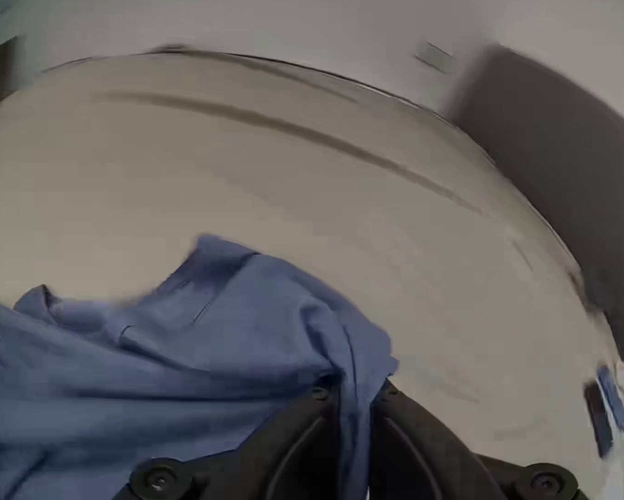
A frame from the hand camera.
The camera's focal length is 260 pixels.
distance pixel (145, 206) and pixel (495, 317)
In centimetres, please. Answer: 44.8 cm
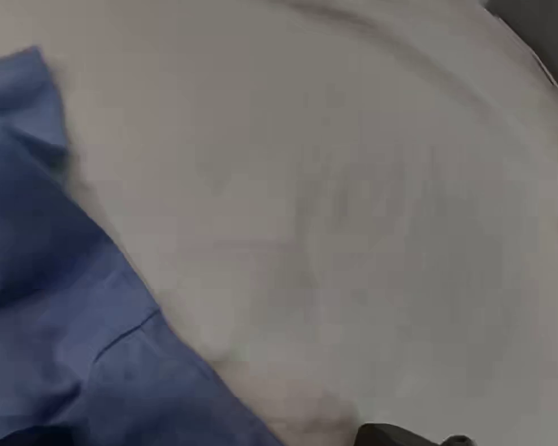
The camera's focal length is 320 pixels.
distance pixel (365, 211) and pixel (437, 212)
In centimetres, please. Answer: 3.6 cm
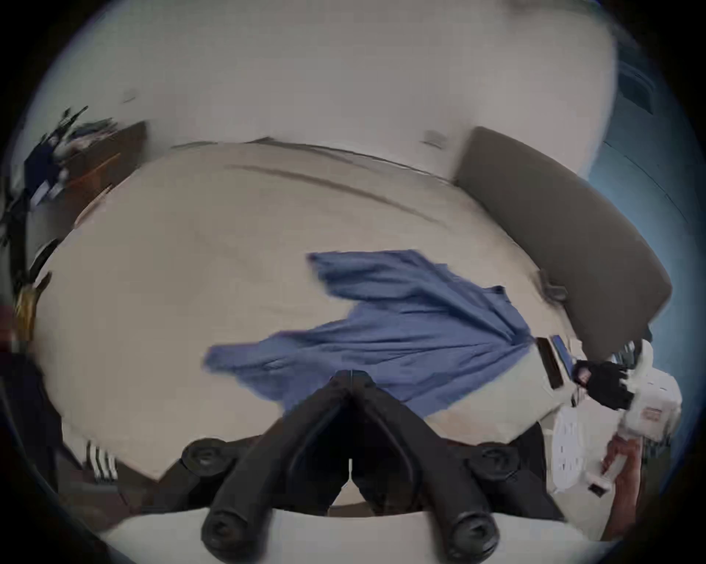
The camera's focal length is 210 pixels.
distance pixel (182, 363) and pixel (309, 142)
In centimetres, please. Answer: 133.3 cm
